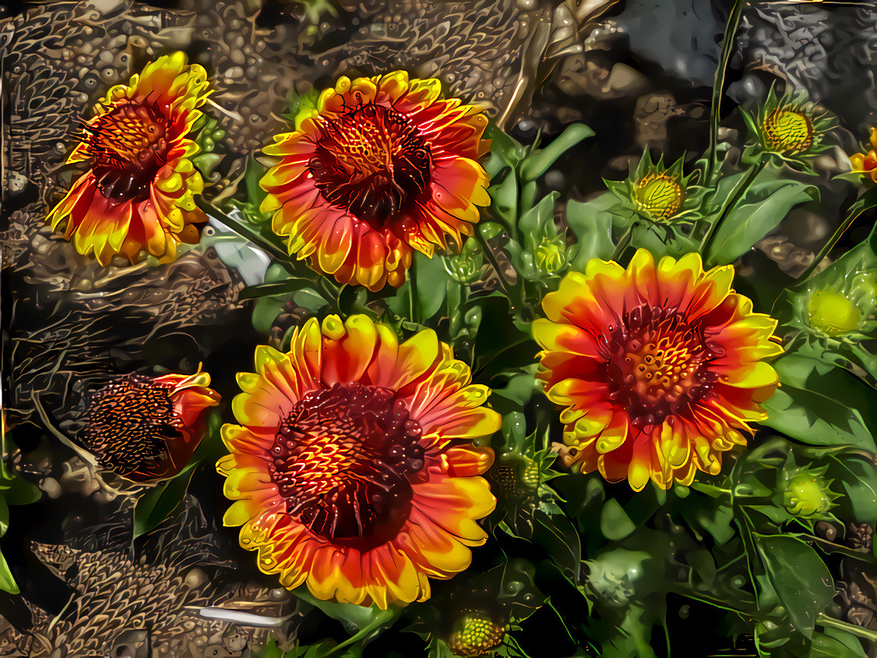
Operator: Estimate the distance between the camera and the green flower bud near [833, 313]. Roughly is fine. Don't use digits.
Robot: Twenty centimetres
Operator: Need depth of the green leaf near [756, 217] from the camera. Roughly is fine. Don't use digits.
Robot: Twenty-one centimetres
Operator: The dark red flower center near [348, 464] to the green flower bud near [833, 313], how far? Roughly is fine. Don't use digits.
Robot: Thirteen centimetres
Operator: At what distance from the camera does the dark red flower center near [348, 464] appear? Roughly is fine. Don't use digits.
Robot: Nineteen centimetres
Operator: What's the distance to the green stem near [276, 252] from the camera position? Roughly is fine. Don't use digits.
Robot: Twenty-one centimetres
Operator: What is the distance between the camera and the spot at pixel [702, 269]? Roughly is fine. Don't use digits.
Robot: Twenty centimetres
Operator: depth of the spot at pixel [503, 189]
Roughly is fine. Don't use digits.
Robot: Twenty-one centimetres
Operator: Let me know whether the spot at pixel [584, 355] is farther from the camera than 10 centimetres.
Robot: Yes
